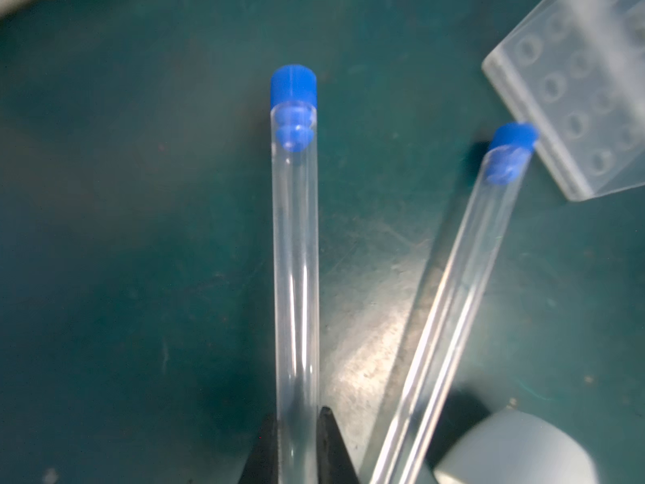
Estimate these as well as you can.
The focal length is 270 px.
Tell me the distance from the viewpoint to the mat seen at (369,335). Round it.
Close to 0.11 meters.

please estimate depth for the ribbed blue cap seen at (293,86)
Round it.
Roughly 0.09 meters.

Nearer to camera: pixel (25,402), or pixel (438,58)?
Pixel (25,402), I think.

How far from the camera would you say the holed rack seen at (599,96) is? Round it.
0.12 meters from the camera.

